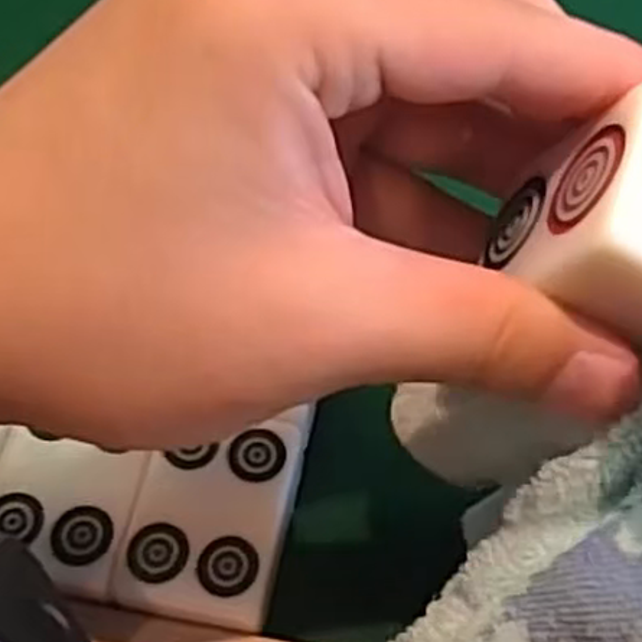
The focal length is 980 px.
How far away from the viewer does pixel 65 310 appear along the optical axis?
146 mm

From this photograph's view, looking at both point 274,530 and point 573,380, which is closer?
point 573,380

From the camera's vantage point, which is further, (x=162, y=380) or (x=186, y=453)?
(x=186, y=453)

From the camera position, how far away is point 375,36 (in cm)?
14.5

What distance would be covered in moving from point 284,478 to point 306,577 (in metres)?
0.03

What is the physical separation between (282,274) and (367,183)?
54 mm

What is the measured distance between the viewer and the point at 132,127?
0.474ft

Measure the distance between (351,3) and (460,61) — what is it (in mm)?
20

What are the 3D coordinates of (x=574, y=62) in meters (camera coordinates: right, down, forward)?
(0.042, -0.043, 0.159)

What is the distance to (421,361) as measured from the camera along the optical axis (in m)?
0.16

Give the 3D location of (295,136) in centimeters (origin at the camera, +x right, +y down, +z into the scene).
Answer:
(-0.4, -2.8, 14.7)

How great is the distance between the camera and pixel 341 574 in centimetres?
25.9

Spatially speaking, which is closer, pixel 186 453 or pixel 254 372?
pixel 254 372

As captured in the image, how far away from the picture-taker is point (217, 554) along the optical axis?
0.24m

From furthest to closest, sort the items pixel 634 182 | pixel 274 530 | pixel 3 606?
pixel 274 530, pixel 3 606, pixel 634 182

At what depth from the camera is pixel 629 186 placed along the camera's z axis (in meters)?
0.15

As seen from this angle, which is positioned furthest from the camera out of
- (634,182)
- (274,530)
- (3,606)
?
(274,530)

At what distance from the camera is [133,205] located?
5.67 inches

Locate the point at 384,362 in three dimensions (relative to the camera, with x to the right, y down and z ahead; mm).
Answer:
(10, 7, 158)

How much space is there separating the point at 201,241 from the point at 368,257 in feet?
0.09

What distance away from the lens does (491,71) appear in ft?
0.51

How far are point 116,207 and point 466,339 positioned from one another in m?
0.06
